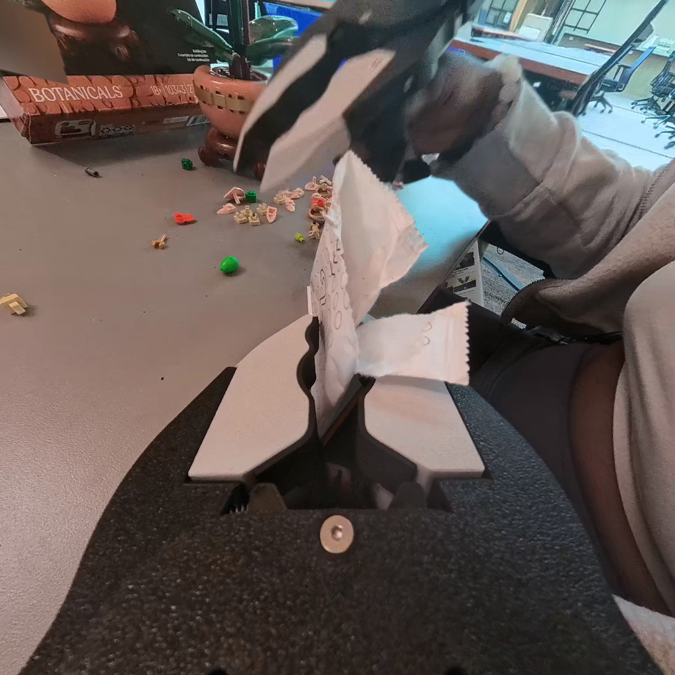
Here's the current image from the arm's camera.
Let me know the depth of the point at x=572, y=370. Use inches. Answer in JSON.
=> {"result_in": 9.3}
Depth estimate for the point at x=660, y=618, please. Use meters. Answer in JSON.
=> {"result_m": 0.102}
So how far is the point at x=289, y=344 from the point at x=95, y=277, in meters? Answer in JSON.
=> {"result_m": 0.153}
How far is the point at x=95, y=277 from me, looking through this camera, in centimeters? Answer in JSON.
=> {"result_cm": 17.4}
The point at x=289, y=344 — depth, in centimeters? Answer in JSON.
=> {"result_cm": 10.5}
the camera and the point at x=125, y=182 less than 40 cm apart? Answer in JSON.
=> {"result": true}
